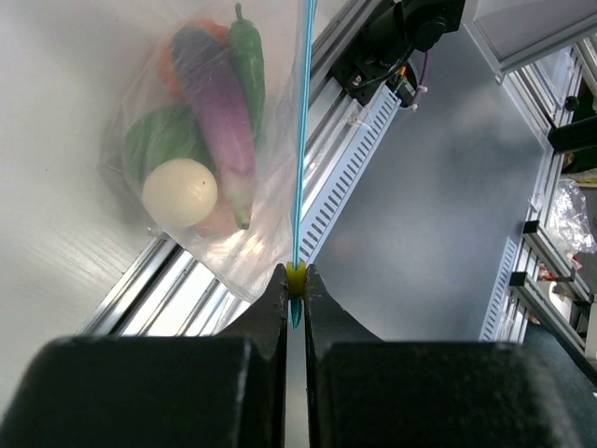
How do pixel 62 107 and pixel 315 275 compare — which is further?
pixel 62 107

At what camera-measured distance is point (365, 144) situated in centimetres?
49.6

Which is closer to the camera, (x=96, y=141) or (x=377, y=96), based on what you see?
(x=96, y=141)

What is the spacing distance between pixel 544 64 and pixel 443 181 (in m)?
0.570

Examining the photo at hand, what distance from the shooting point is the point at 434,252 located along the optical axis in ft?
1.796

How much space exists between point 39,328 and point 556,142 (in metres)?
1.009

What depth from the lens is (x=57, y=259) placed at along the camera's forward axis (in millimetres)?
288

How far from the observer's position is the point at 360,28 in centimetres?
52.6

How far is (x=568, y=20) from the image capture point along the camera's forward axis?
641mm

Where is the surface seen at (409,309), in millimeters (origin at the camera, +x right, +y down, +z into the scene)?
(152, 120, 500)

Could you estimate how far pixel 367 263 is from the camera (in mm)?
470

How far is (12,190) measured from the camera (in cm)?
27.9

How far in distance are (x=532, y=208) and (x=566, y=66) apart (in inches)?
19.89

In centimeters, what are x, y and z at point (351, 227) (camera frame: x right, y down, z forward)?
(6.4, 0.5, 46.2)

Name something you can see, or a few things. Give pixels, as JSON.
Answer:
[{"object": "cream egg", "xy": [179, 191]}]

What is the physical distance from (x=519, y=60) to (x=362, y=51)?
423 millimetres

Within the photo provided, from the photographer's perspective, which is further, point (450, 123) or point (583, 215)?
point (583, 215)

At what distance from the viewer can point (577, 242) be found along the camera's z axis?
1.017 m
